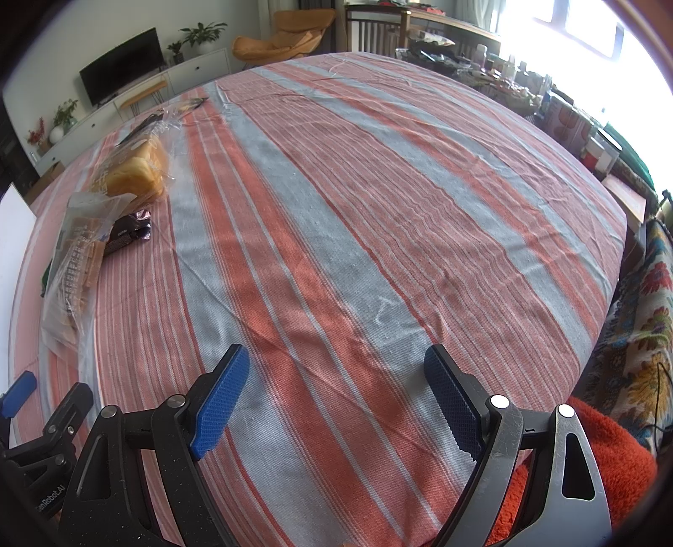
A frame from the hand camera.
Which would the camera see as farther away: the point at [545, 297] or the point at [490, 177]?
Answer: The point at [490, 177].
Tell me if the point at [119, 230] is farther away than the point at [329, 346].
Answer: Yes.
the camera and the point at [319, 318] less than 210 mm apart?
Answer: Yes.
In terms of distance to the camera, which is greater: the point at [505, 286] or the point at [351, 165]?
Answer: The point at [351, 165].
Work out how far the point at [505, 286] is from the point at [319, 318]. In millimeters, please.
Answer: 114 mm.
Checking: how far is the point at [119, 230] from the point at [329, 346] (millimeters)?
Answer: 180 mm.
